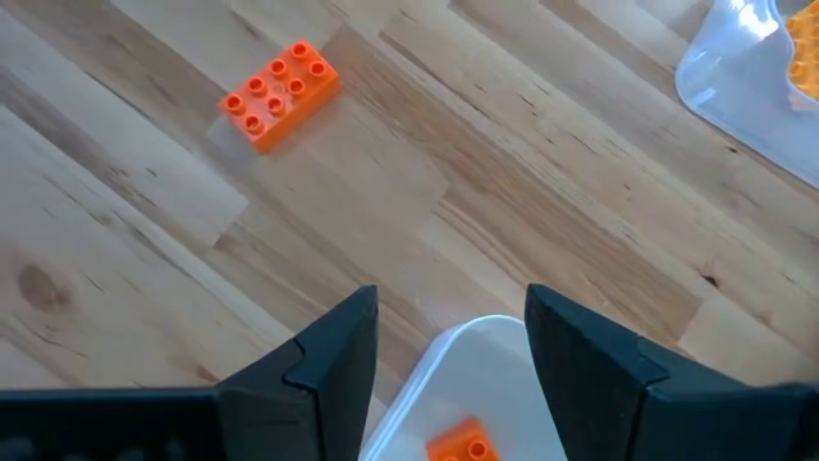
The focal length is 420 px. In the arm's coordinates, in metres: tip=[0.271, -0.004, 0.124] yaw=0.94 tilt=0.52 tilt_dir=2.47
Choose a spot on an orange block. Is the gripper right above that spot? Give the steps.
Orange block: at (462, 441)
Going straight down, the gripper lands at: (429, 300)
Offset right in the image ≈ 0.016 m
Offset up in the image ≈ -0.071 m
Image right, in the arm's axes = (cos(yaw), sin(yaw)) = (cos(0.94), sin(0.94)) = (0.590, 0.808)
Image up, in the arm's axes = (-sin(yaw), cos(yaw)) = (-0.808, 0.590)
Move = offset right · image right + offset up · image up = 0.016 · (0.590, 0.808) + (-0.071) · (-0.808, 0.590) = (0.067, -0.029) m
New position = tip + move = (0.271, -0.004) + (0.067, -0.029) = (0.338, -0.033) m
Length of the move = √(0.067² + (-0.029)²) = 0.073 m
Lined up (within 0.02 m)? 0.073 ≥ 0.02, so no
